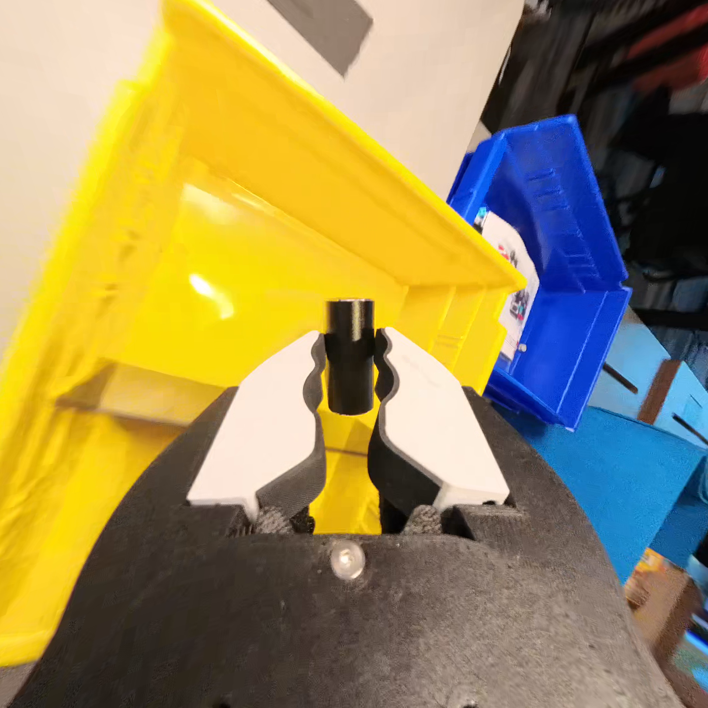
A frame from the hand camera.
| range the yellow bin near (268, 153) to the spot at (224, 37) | 5.4 cm |
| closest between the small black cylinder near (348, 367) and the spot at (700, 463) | the small black cylinder near (348, 367) |
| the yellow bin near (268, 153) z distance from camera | 15.2 cm |
